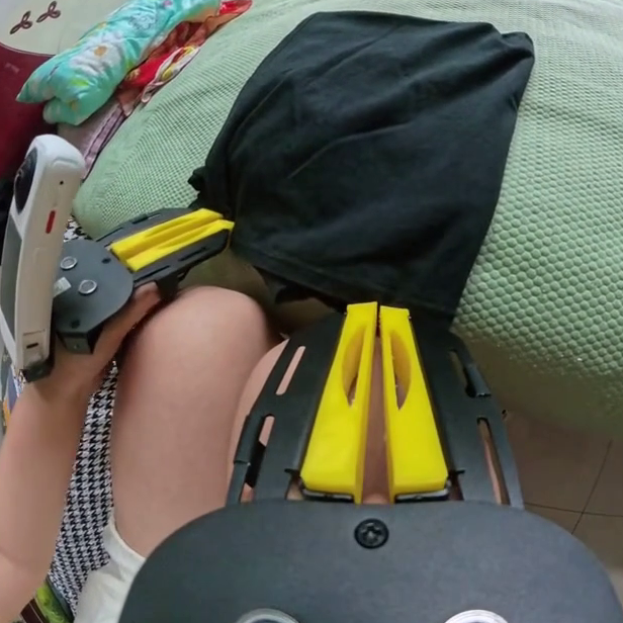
From the camera, how far is the point at (598,201)? Answer: Roughly 12.5 cm
Determine whether the point at (436,199) is positioned at a distance of less than 40 cm from the camera. (Y/N) Answer: Y
Distance of the point at (147,331) from the lens? Answer: Roughly 19.8 cm
How far back from the lens is the point at (566,103)? Answer: Roughly 14.4 cm
How far off is the point at (158,264) from the point at (598,201)? Answer: Roughly 33.4 cm
What depth would a depth sensor at the camera report for the point at (335,192)? Answer: Roughly 20.8 cm
